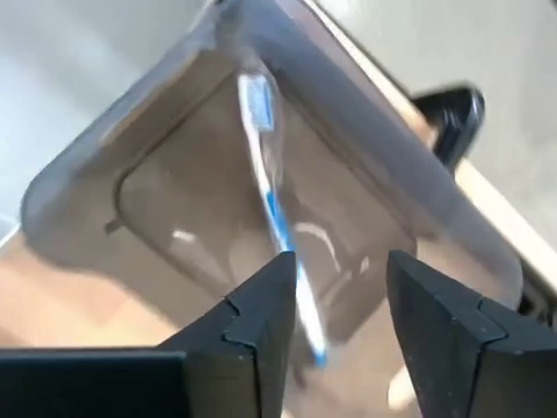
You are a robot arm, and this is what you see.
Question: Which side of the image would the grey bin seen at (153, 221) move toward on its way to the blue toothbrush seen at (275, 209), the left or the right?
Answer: right

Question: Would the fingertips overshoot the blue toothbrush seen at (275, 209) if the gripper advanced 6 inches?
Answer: yes

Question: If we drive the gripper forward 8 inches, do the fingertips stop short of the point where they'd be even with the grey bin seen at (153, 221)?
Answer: no

